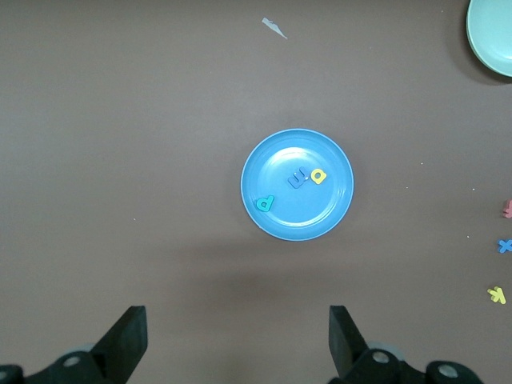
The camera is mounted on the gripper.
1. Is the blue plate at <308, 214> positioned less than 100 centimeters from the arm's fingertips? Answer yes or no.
Yes.
